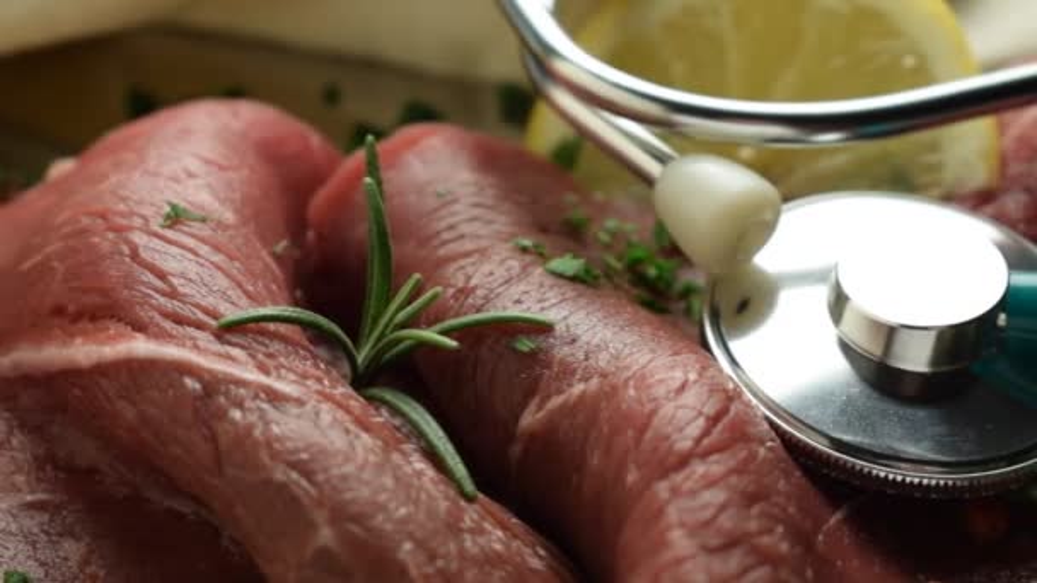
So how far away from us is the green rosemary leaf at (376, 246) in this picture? 22 cm or so.
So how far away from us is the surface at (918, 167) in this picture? 28 cm or so.
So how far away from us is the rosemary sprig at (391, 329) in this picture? 22 cm or so.
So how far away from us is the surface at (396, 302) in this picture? 22 cm or so.
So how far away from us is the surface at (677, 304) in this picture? 25 cm or so.
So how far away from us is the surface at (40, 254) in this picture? 23 cm or so.
